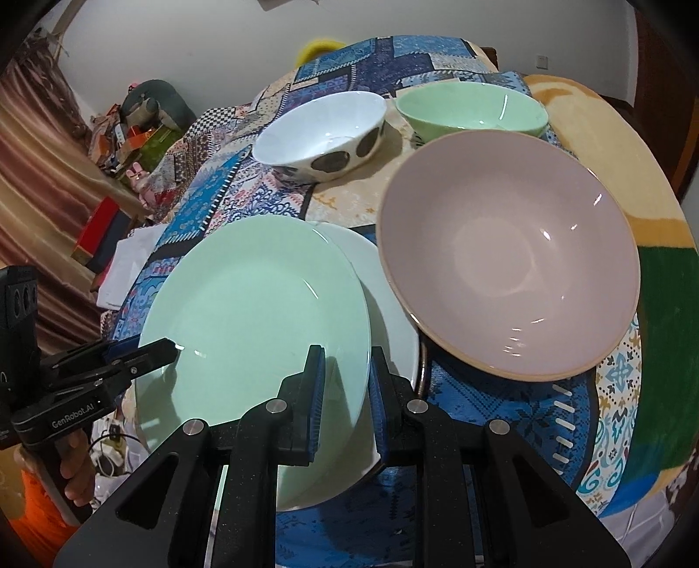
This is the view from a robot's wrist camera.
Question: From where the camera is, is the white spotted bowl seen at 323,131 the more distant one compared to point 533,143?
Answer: Yes.

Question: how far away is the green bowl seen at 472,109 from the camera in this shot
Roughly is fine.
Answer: Around 0.21 metres.

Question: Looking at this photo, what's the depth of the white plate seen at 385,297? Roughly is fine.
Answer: Around 0.14 metres.

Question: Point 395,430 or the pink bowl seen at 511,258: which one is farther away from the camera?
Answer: The pink bowl seen at 511,258.

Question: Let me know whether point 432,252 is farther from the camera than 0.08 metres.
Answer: Yes.

